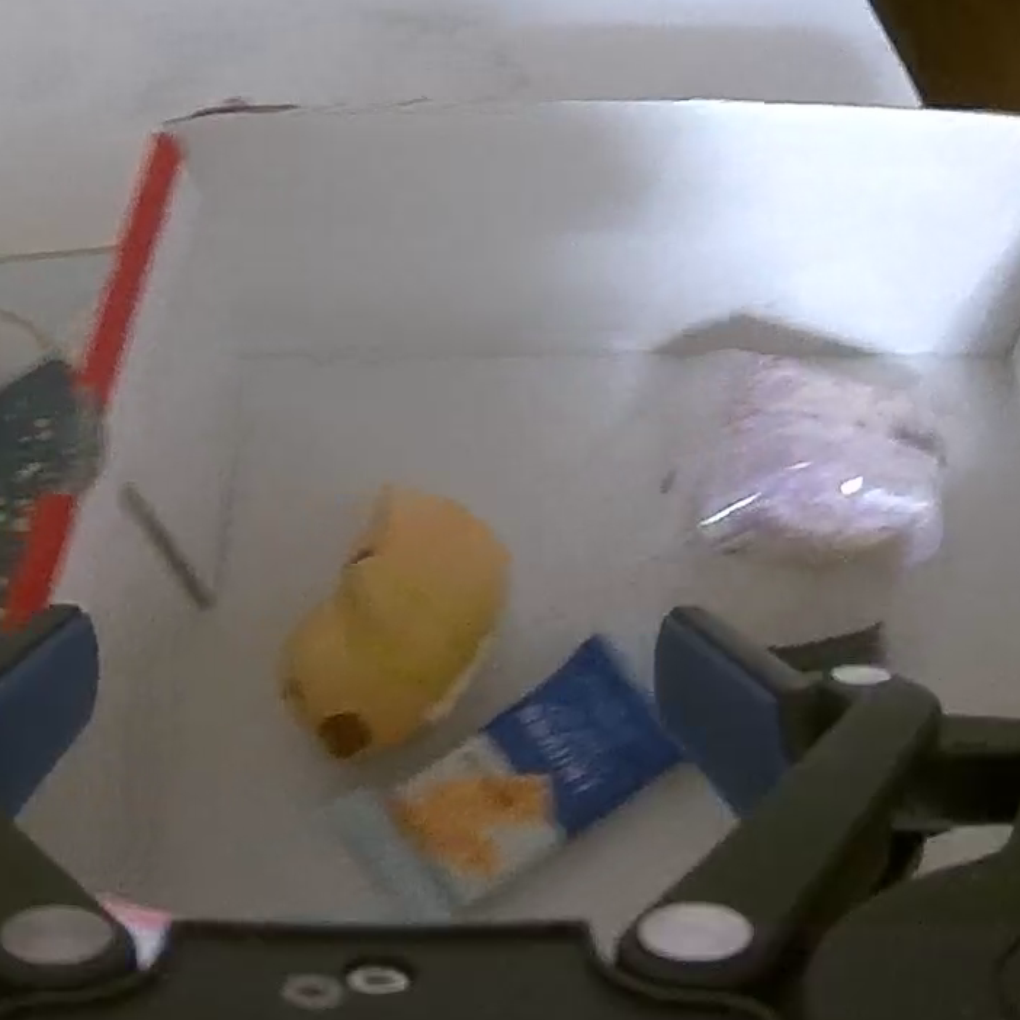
If the two objects switched spots, which would shift left in the camera's view, the blue snack packet @ (577, 746) or the yellow plush toy? The blue snack packet.
Scanning the picture left to right like English text, which would you reach first, the blue snack packet @ (577, 746) or the yellow plush toy? The yellow plush toy.
